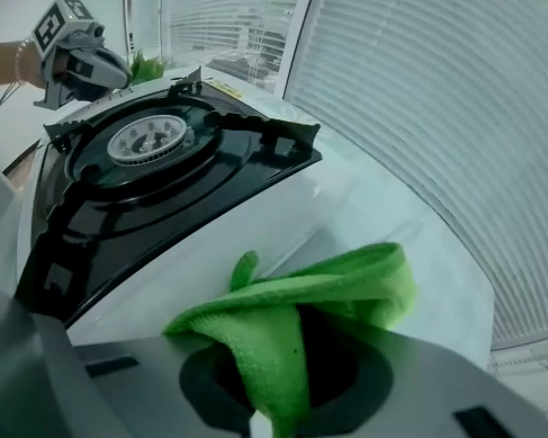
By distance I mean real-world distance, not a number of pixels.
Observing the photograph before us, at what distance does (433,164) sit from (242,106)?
36.4 cm

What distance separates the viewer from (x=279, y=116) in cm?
16.8

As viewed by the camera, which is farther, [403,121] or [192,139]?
[403,121]

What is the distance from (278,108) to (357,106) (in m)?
0.181

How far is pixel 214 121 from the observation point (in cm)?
12.5

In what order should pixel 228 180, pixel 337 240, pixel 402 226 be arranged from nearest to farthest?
pixel 228 180, pixel 337 240, pixel 402 226

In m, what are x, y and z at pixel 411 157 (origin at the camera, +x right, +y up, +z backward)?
(0.283, 0.134, -0.282)

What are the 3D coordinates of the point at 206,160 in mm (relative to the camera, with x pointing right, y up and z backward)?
(-47, 41, -113)

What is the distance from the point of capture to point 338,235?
19.5cm

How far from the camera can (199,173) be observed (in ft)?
0.341

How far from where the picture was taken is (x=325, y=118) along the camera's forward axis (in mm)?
387

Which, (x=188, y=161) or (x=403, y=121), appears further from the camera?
(x=403, y=121)

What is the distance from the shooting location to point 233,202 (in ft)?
0.320

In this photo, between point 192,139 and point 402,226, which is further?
point 402,226

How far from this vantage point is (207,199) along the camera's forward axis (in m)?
0.095

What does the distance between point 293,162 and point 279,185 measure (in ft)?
0.078

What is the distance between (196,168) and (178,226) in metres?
0.044

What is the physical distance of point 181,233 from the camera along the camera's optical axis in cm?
8.3

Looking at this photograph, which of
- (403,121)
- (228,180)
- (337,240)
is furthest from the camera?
(403,121)

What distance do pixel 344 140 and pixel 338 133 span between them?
2.5 centimetres

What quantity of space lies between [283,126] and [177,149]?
0.081 meters

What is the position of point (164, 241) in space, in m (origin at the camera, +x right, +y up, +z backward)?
(-0.055, -0.011, -0.079)

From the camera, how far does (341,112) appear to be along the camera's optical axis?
34.9cm
